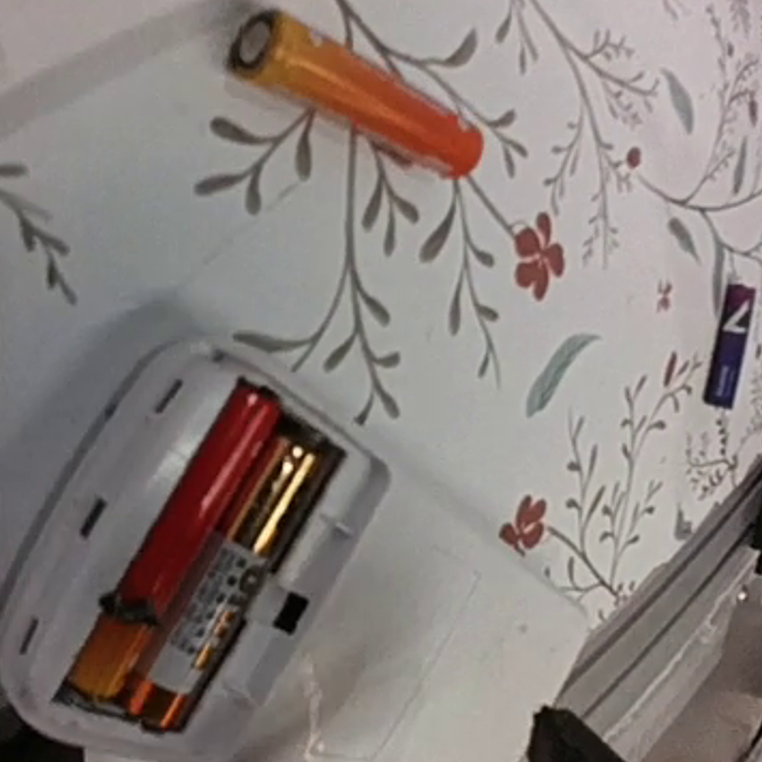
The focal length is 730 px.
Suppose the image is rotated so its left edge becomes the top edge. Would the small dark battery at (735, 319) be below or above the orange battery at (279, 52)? below
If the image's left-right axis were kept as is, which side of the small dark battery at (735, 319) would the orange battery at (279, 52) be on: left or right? left
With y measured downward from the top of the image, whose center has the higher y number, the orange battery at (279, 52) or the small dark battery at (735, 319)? the small dark battery
